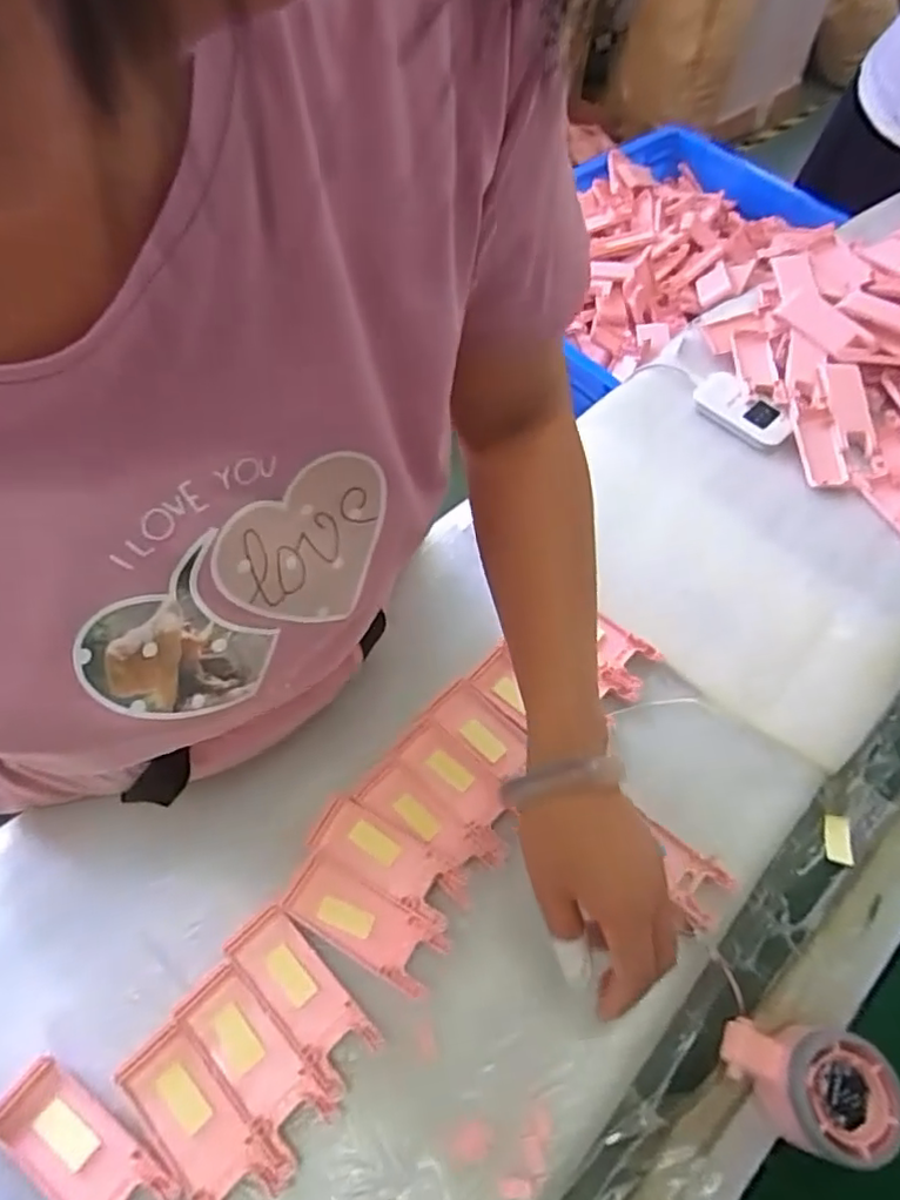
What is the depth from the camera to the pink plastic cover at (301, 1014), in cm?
40.0
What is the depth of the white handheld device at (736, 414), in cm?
67.4
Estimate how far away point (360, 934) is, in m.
0.423
